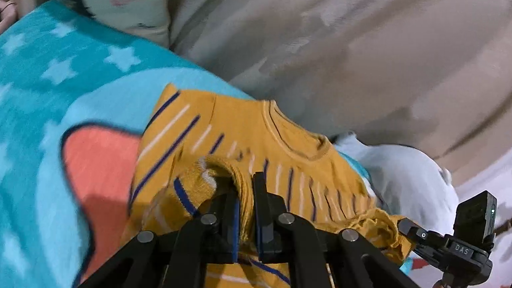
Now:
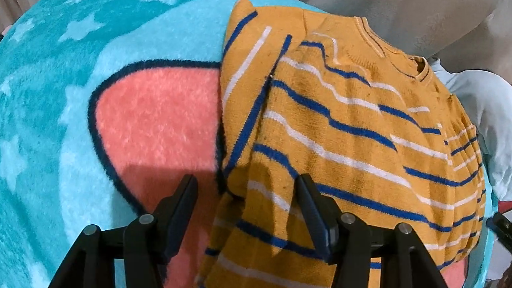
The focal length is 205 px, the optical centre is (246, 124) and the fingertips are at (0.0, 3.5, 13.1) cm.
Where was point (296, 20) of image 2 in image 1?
[208, 104]
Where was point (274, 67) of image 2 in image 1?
[178, 141]
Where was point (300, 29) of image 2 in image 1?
[208, 112]
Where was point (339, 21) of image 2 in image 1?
[247, 105]
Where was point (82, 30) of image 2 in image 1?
[60, 74]
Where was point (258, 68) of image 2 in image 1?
[166, 140]
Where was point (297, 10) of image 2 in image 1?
[212, 95]
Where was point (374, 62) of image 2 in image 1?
[268, 142]
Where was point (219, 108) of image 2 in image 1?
[136, 165]
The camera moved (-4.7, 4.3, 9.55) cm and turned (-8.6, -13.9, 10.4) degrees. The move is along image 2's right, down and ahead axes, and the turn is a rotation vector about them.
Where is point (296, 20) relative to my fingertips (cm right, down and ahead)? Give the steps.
In image 1: (208, 104)
Lens distortion: too large to triangulate
Depth ≈ 18.4 cm
Right of the camera ≈ 5.0 cm
Down from the camera ≈ -10.5 cm
Offset = (right, down, depth) - fingertips = (5.0, -10.5, 18.4) - (0.0, 3.5, 13.1) = (5.0, -14.0, 5.3) cm
If I closed now, would that point be between the fingertips? no
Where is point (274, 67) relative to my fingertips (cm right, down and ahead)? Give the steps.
In image 1: (178, 141)
Lens distortion: too large to triangulate
Depth ≈ 13.8 cm
Right of the camera ≈ 1.9 cm
Down from the camera ≈ -4.0 cm
Offset = (right, down, depth) - fingertips = (1.9, -4.0, 13.8) - (0.0, 3.5, 13.1) = (1.9, -7.5, 0.7) cm
If I closed now, would that point be between the fingertips? no
